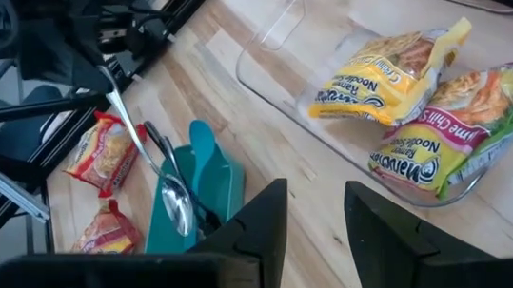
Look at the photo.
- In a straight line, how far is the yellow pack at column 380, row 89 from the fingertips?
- approx. 18.6cm
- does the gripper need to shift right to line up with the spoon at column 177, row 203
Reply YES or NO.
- NO
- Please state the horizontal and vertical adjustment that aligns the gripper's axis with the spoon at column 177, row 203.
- left: 14.7cm / down: 15.1cm
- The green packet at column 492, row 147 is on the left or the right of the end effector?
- right
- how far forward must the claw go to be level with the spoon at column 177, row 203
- approx. 22.9cm
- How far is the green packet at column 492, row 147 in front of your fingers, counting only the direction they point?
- approx. 8.6cm
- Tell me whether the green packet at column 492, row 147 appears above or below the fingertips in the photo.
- above
